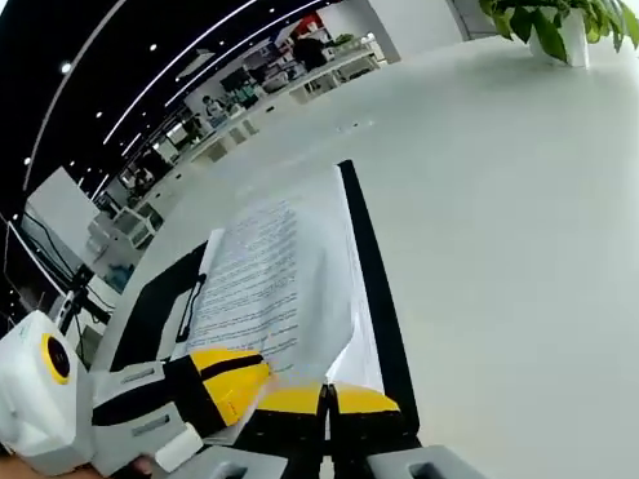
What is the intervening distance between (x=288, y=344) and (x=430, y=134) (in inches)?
11.15

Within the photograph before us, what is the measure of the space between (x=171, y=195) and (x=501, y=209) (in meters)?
2.860

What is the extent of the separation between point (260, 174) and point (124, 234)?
10.643ft

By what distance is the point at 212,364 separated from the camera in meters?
0.155

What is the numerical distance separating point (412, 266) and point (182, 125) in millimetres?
5901

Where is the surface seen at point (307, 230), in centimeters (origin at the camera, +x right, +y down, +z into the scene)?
(-1.1, -0.9, 26.4)

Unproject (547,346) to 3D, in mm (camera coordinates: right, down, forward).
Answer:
(115, 50, 92)

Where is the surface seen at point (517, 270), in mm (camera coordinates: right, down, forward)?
(119, 16, 132)

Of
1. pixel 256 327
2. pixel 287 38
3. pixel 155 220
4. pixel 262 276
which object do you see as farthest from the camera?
pixel 287 38

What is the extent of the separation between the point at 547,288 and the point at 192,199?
87.0 cm

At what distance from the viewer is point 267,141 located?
759 millimetres

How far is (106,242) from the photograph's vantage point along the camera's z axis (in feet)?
9.541

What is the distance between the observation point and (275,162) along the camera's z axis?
1.763 feet

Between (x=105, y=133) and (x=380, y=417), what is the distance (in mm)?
5955

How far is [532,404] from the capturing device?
0.079 m

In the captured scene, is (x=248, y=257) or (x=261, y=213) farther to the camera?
(x=261, y=213)

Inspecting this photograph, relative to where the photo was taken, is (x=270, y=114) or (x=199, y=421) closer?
(x=199, y=421)

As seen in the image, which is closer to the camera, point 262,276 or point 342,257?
point 342,257

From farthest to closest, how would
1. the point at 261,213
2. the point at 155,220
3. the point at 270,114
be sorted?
the point at 155,220 > the point at 270,114 > the point at 261,213

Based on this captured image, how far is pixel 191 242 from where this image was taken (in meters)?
0.484

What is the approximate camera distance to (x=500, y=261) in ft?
0.469

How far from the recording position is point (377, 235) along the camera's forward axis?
0.219 m

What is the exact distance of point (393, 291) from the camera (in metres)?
0.173
